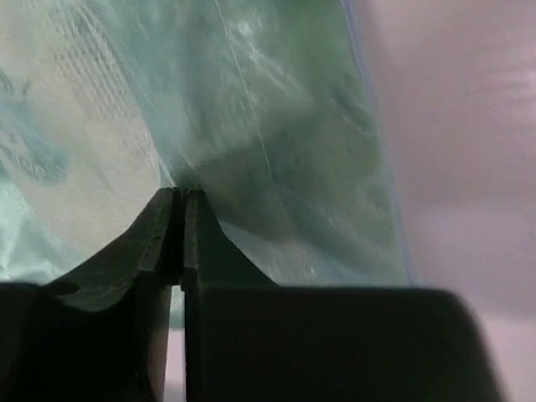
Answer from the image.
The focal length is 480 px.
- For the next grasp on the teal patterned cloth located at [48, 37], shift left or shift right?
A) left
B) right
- A
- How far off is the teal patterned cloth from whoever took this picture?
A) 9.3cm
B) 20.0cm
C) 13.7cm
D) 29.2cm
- C
